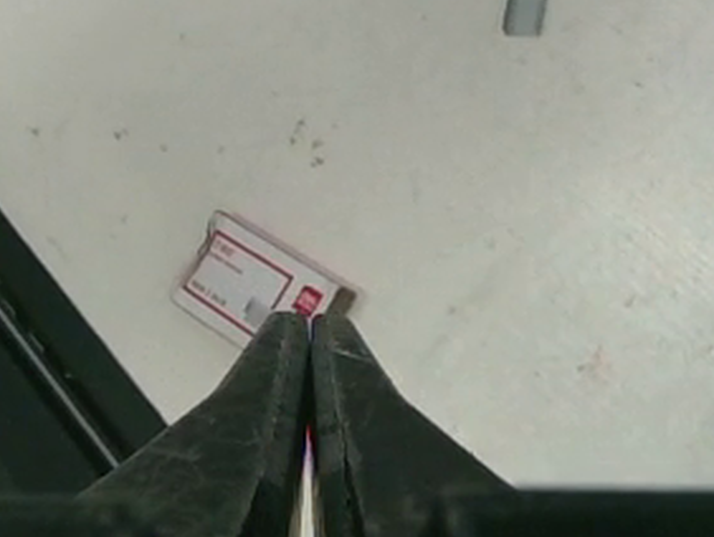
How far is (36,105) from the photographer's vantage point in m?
0.457

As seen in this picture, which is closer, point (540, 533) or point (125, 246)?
point (540, 533)

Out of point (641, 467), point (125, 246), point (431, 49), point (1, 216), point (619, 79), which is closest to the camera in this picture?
point (641, 467)

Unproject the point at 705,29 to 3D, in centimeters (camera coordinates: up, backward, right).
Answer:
(8.0, -33.2, 11.7)

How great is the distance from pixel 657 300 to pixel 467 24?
12.6 centimetres

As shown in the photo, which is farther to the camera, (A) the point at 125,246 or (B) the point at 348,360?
(A) the point at 125,246

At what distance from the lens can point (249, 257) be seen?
1.231ft

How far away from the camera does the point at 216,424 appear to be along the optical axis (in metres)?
0.099

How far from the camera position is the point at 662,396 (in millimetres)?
312

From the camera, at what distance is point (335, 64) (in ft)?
1.284

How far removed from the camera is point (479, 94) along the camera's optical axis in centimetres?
36.2

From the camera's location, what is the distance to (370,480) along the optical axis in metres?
0.085

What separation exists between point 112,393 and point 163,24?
162 mm

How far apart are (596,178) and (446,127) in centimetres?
5.9

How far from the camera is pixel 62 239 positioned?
1.413ft

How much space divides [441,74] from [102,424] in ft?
0.636

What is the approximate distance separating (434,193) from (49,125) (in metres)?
0.196

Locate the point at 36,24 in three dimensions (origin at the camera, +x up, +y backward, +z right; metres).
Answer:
(0.118, -0.470, -0.154)

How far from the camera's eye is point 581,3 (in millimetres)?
353

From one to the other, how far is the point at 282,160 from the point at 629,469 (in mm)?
173

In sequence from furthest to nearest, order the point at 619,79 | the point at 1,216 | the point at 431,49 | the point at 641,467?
the point at 1,216, the point at 431,49, the point at 619,79, the point at 641,467

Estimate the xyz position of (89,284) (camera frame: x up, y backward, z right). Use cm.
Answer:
(-0.7, -41.9, -11.3)
